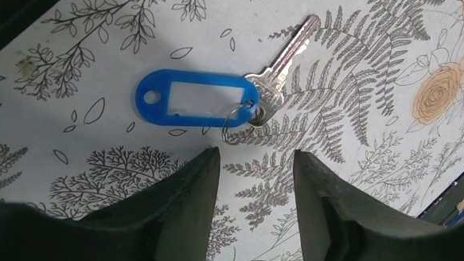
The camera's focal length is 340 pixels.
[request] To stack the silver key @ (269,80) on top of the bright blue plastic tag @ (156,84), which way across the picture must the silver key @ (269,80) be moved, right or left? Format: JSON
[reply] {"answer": "left"}
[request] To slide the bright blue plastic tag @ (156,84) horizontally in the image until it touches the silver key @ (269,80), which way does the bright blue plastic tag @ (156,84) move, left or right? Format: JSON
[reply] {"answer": "right"}
